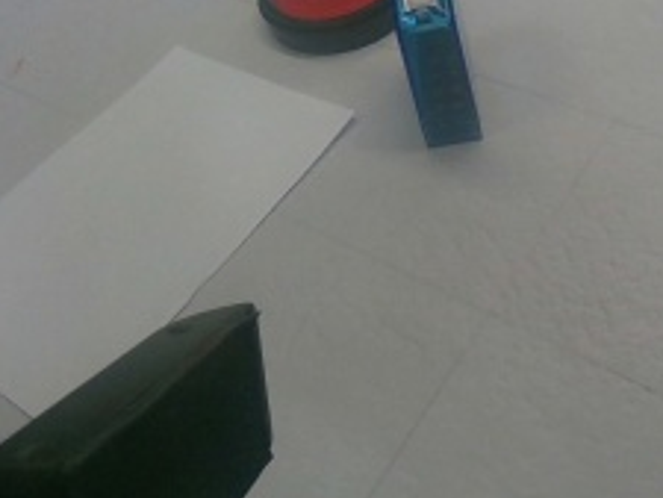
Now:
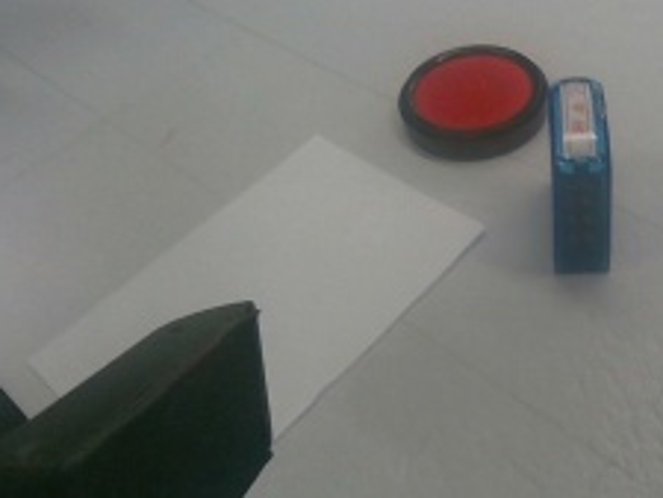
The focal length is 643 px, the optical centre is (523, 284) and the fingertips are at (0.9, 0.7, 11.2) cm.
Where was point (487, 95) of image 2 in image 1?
out of view
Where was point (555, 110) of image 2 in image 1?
out of view
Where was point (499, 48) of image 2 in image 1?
out of view
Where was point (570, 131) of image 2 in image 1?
out of view
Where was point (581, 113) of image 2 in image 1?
out of view
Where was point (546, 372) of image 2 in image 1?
[423, 240]
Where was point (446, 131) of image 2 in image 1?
[308, 23]
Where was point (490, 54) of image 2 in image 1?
out of view
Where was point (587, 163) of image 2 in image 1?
[430, 16]
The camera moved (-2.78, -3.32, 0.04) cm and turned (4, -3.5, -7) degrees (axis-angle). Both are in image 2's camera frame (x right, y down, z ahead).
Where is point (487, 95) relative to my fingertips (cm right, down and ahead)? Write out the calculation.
Match in image 1: out of view, so can't triangulate
Depth ≈ 29.4 cm
Right of the camera = (x − centre x) × depth ÷ focal length = (487 − 523) × 29.4 ÷ 643 = -1.6 cm
Down from the camera = (y − centre y) × depth ÷ focal length = (95 − 284) × 29.4 ÷ 643 = -8.6 cm
Offset = (right, down, depth) − fingertips = (-1.6, -8.6, 29.4) − (0.9, 0.7, 11.2) = (-2.5, -9.3, 18.2) cm
If I closed now, would that point be between the fingertips? no
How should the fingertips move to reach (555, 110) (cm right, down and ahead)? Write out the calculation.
Match in image 1: out of view, so can't triangulate
Depth ≈ 21.8 cm
Right of the camera = (x − centre x) × depth ÷ focal length = (555 − 523) × 21.8 ÷ 643 = 1.1 cm
Down from the camera = (y − centre y) × depth ÷ focal length = (110 − 284) × 21.8 ÷ 643 = -5.9 cm
Offset = (right, down, depth) − fingertips = (1.1, -5.9, 21.8) − (0.9, 0.7, 11.2) = (0.2, -6.6, 10.6) cm
If I closed now, would that point be between the fingertips? no
